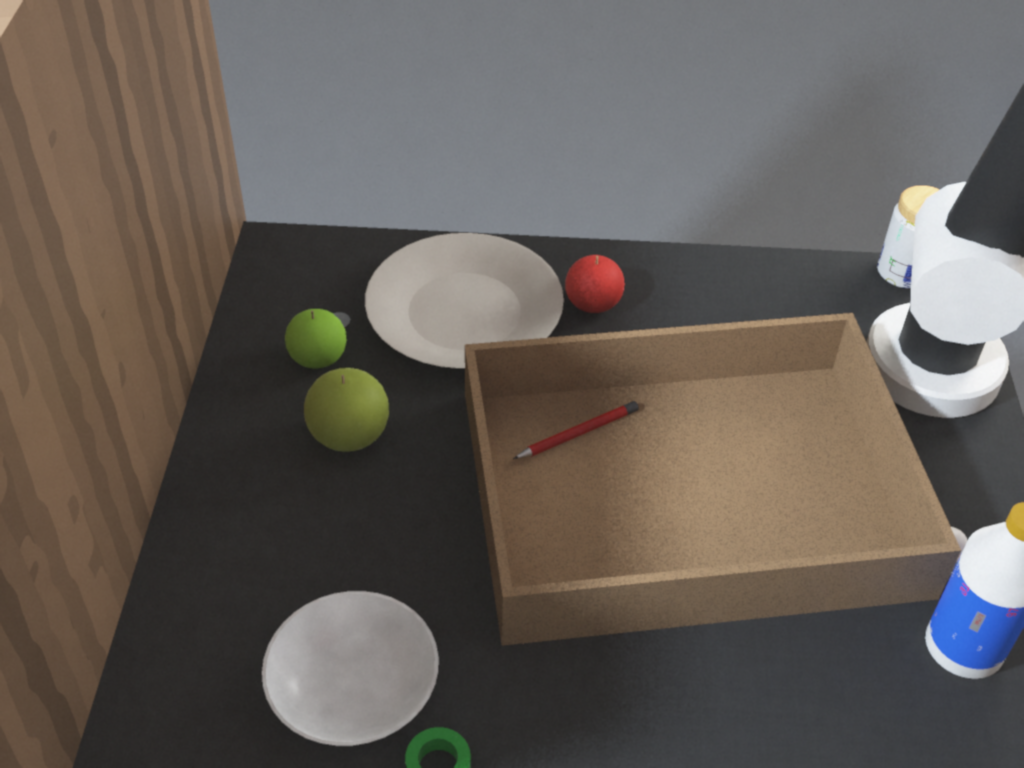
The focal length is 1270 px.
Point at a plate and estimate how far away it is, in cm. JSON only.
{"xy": [461, 296], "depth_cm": 141.5}
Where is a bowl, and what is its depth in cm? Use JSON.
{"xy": [350, 668], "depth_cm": 109.1}
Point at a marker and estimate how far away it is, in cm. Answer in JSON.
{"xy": [578, 430], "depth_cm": 127.0}
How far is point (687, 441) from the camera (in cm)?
127.6
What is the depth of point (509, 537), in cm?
119.0
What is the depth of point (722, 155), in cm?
298.5
